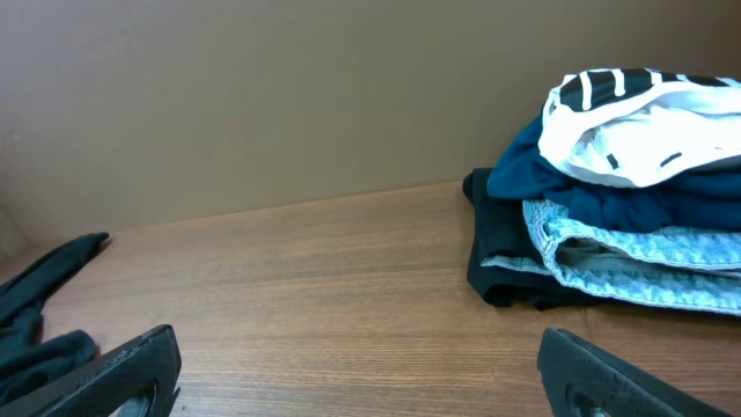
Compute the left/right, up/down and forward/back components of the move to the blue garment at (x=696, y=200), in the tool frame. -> right by 27.3 centimetres, down by 5.3 centimetres and forward by 21.4 centimetres
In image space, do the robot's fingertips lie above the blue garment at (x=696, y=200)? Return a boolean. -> false
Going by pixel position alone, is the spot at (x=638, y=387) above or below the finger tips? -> below
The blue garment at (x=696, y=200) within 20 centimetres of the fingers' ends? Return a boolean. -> false
